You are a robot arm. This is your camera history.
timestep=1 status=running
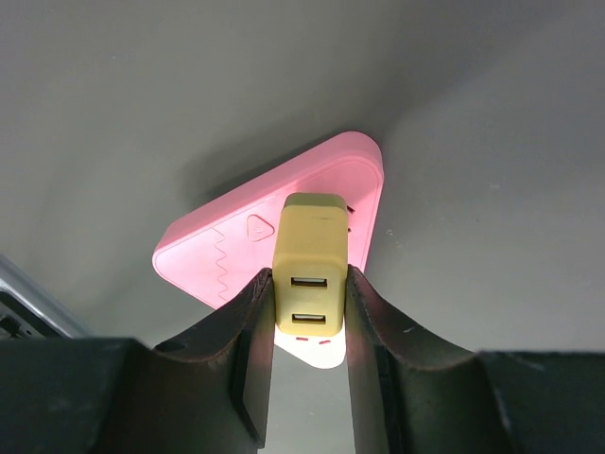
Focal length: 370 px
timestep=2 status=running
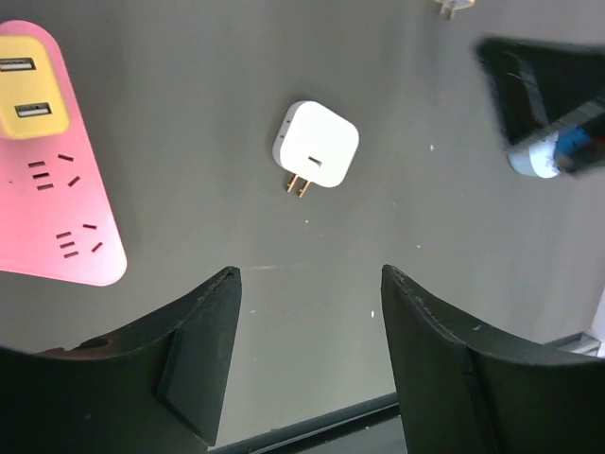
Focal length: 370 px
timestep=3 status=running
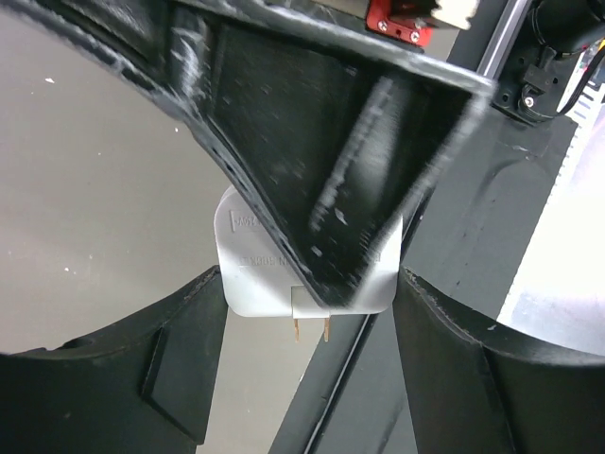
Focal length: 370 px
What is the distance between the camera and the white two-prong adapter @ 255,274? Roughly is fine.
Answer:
Depth: 133 millimetres.
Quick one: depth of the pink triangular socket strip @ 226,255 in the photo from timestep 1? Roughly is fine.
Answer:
Roughly 192 millimetres from the viewpoint.
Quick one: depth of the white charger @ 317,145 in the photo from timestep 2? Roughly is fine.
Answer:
296 millimetres or so.
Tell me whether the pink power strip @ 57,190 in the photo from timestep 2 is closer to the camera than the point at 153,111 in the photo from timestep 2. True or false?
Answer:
True
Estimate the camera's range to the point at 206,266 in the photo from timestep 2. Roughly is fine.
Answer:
It's roughly 296 millimetres from the lens.
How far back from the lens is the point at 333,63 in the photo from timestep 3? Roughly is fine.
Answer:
81 millimetres.
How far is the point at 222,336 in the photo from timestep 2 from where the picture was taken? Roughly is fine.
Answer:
I'd estimate 120 millimetres.
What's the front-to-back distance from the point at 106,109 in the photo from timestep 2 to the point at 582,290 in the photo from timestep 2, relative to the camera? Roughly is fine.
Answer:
That's about 409 millimetres.
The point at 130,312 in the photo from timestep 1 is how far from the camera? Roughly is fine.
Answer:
I'd estimate 328 millimetres.
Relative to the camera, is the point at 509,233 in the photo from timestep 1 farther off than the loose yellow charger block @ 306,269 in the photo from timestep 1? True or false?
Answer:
True
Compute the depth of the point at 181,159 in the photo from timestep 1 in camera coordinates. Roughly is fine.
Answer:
Depth: 222 millimetres.
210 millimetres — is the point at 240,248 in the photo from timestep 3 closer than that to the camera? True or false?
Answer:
True
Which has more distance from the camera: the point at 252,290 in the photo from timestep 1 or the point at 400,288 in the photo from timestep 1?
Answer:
The point at 400,288 in the photo from timestep 1 is the farther one.
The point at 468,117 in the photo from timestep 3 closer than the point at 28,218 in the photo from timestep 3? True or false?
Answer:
True
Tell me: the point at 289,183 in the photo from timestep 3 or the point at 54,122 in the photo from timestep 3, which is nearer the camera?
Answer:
The point at 289,183 in the photo from timestep 3 is closest.
